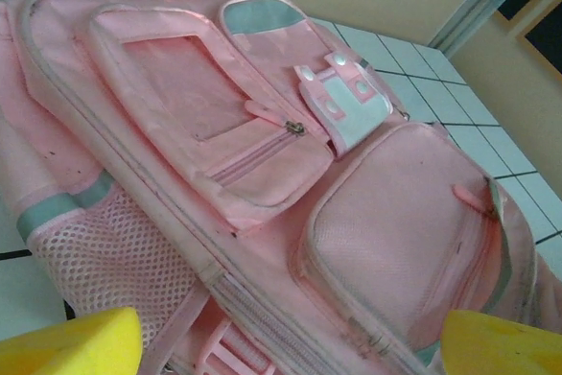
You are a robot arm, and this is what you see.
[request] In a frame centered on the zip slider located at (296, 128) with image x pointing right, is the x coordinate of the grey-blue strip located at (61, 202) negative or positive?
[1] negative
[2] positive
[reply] 1
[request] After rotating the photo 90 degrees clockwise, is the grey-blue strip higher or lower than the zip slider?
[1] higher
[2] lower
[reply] 1
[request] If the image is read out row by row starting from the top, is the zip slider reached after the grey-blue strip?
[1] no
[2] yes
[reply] 1
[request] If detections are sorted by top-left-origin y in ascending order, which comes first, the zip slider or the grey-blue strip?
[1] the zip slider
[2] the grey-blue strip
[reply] 1
